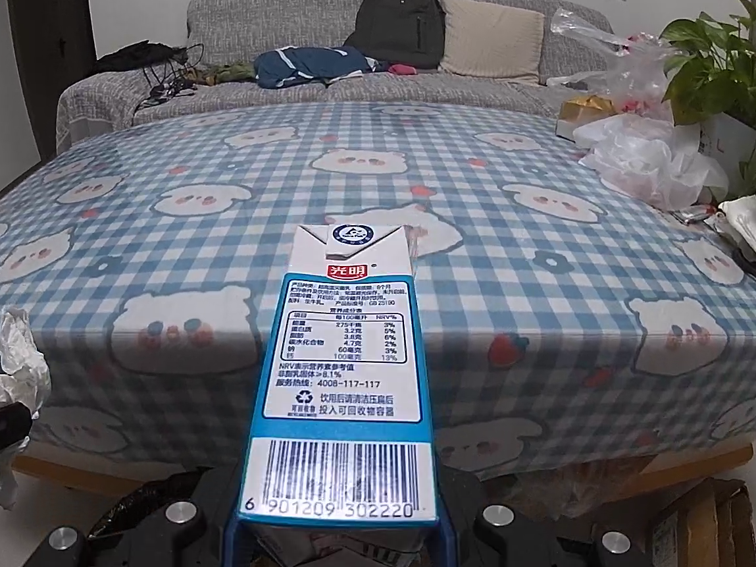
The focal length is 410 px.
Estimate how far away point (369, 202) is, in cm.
33.0
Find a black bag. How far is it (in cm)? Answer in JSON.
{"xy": [401, 16], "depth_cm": 120.3}
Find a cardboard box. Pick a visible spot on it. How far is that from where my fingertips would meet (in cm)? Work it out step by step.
Where the fingertips would meet: at (347, 448), depth ≈ 12.9 cm
Cardboard box: at (339, 473), depth ≈ 8.1 cm
Ahead = object depth - fingertip depth = 8.1 - 12.9 = -4.8 cm
Right of the fingertips ≈ -0.2 cm
Down from the fingertips ≈ -0.8 cm
Total distance = √(ahead² + right² + down²) = √((-4.8)² + (-0.2)² + (-0.8)²) = 4.9 cm
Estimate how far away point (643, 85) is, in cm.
41.1
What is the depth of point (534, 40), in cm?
117.7
